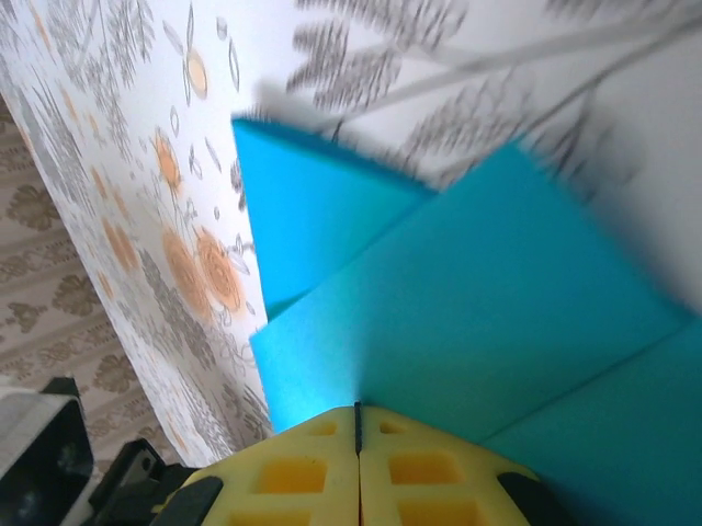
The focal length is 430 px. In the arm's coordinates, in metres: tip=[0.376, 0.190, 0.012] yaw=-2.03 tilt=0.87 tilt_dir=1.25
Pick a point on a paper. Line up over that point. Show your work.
Paper: pixel (494, 301)
Where the gripper would land: (373, 415)
Error right in the picture ≈ 0.024 m
Error up in the picture ≈ 0.046 m
Picture right, in the arm's axes = (cos(yaw), sin(yaw)) = (cos(-2.03), sin(-2.03)) = (-0.443, -0.896)
Picture up, in the arm's axes = (-sin(yaw), cos(yaw)) = (0.896, -0.443)
Move = error right × picture right + error up × picture up = 0.024 × (-0.443, -0.896) + 0.046 × (0.896, -0.443) = (0.031, -0.042) m
New position = tip + move = (0.376, 0.190) + (0.031, -0.042) = (0.407, 0.148) m
Distance to move = √(0.031² + (-0.042)²) = 0.052 m
Lined up before moving (within 0.02 m)? 0.052 ≥ 0.02, so no
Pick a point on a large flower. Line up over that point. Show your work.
Large flower: pixel (221, 274)
Where the gripper would land: (373, 415)
Error right in the picture ≈ -0.072 m
Error up in the picture ≈ 0.005 m
Picture right, in the arm's axes = (cos(yaw), sin(yaw)) = (cos(-2.03), sin(-2.03)) = (-0.443, -0.896)
Picture up, in the arm's axes = (-sin(yaw), cos(yaw)) = (0.896, -0.443)
Move = error right × picture right + error up × picture up = -0.072 × (-0.443, -0.896) + 0.005 × (0.896, -0.443) = (0.036, 0.062) m
New position = tip + move = (0.376, 0.190) + (0.036, 0.062) = (0.412, 0.252) m
Distance to move = √(0.036² + 0.062²) = 0.072 m
Lined up before moving (within 0.02 m)? 0.072 ≥ 0.02, so no
